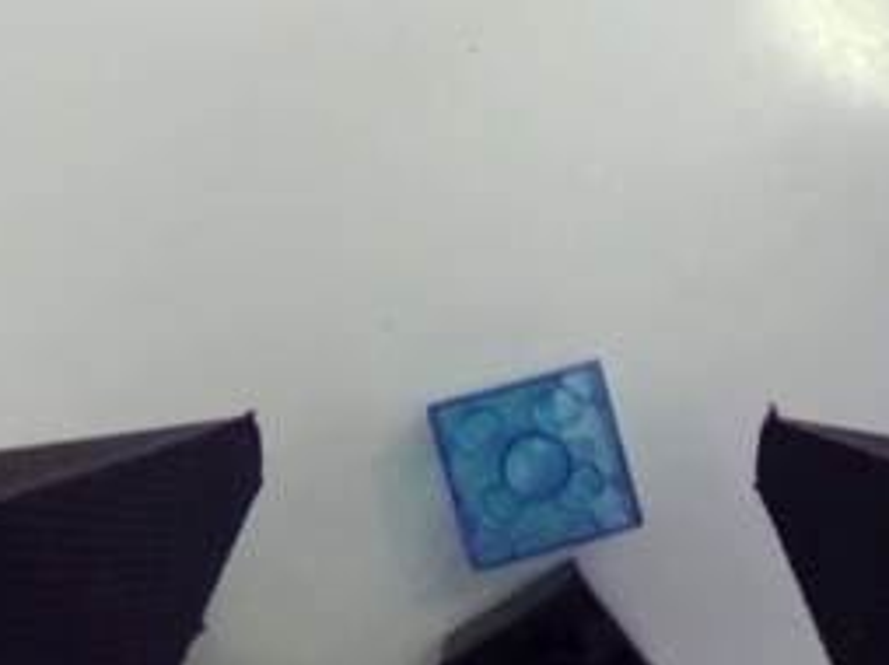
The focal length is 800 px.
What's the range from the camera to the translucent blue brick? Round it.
approx. 14 cm

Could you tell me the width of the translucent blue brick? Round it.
approx. 3 cm

